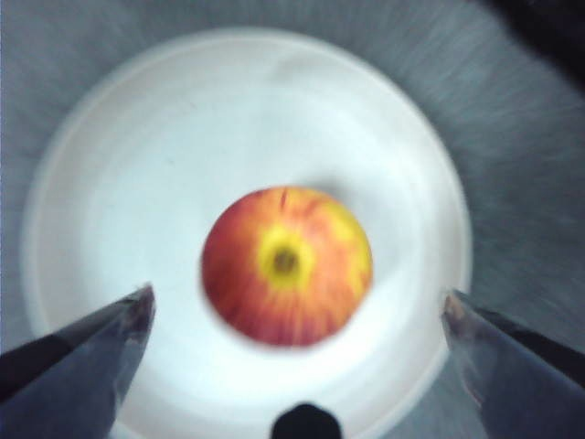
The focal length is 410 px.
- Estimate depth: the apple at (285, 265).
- I'd estimate 14.8 centimetres.
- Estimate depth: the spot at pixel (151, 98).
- I'd estimate 21.6 centimetres.
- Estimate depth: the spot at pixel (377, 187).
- I'd estimate 21.2 centimetres.
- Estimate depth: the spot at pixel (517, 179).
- I'd estimate 21.7 centimetres.
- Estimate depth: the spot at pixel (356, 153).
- I'd estimate 21.3 centimetres.
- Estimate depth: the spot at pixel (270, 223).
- I'd estimate 14.9 centimetres.
